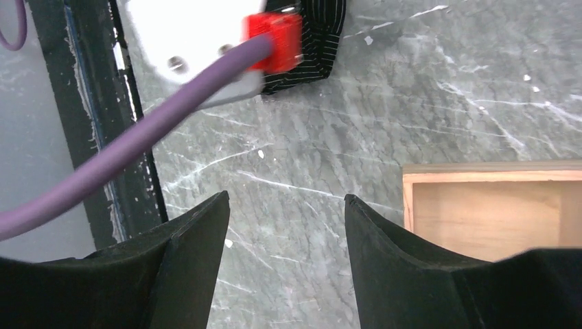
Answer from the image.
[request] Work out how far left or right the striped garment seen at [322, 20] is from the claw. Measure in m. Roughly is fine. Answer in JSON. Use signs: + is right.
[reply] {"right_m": 0.03}
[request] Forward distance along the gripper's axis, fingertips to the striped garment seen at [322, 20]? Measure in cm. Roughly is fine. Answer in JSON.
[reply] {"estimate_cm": 17}
